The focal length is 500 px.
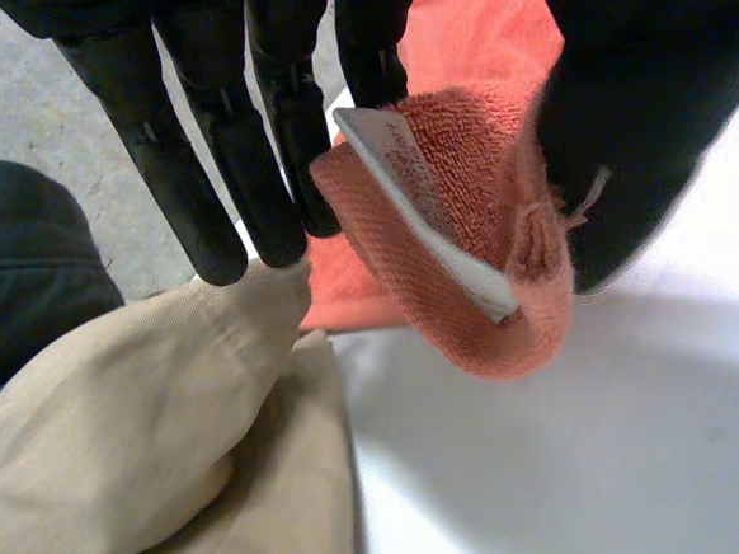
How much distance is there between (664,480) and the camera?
10.5 centimetres

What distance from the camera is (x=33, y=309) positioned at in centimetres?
16.7

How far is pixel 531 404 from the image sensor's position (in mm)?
137

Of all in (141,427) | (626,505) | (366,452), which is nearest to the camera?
(626,505)

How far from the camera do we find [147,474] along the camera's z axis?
0.129 metres

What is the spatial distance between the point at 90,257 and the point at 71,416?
0.294 feet

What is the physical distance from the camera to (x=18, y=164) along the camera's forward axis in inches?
6.80

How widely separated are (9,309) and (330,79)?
1.863 feet

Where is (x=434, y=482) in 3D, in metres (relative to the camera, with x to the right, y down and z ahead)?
(0.019, 0.058, 0.140)

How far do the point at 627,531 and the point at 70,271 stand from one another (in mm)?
191

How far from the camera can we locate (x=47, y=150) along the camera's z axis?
0.516 m

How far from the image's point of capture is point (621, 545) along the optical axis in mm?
102

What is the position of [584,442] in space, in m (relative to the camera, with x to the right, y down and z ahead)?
(0.053, 0.041, 0.121)

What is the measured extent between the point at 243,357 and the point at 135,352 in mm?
33

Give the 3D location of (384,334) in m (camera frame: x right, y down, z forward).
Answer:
(0.006, 0.023, 0.200)

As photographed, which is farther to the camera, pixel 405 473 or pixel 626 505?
pixel 405 473

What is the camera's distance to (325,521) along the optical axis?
0.459 feet

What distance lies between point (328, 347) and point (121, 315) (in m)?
0.091

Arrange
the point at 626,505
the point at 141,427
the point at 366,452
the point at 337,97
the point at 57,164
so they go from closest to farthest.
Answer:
the point at 626,505
the point at 141,427
the point at 366,452
the point at 57,164
the point at 337,97

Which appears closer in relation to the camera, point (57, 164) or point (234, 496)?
point (234, 496)

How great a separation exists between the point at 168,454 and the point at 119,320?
4.1cm

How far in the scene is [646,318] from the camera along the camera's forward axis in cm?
13.3

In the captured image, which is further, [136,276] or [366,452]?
[136,276]
